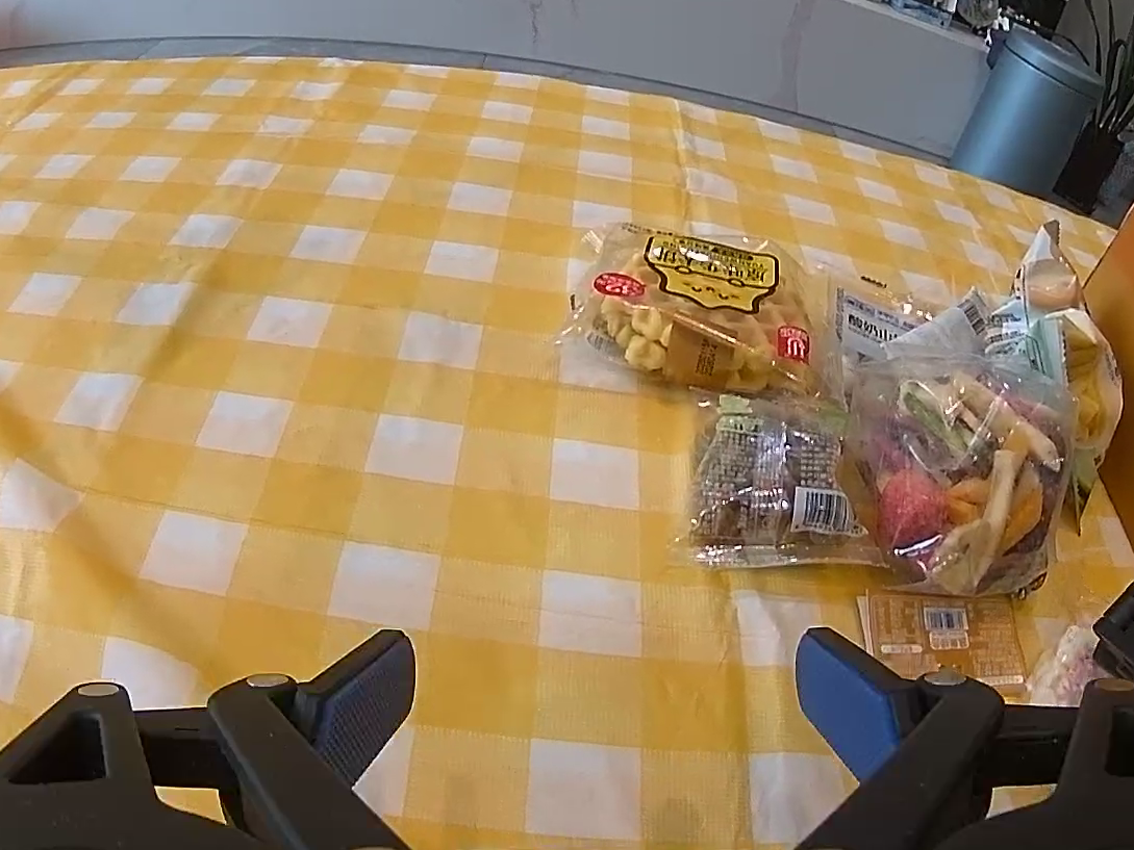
In the image, to move the biscuit bag seen at x=683, y=309 to the grey bin seen at x=1036, y=103, is the direction down or up? up
Looking at the biscuit bag seen at x=683, y=309, would the grey bin seen at x=1036, y=103 have to come closer to the camera or go farther from it to end up there? closer
Toward which side of the frame must the biscuit bag seen at x=683, y=309 be moved to get to the grey bin seen at x=1036, y=103? Say left or right. right
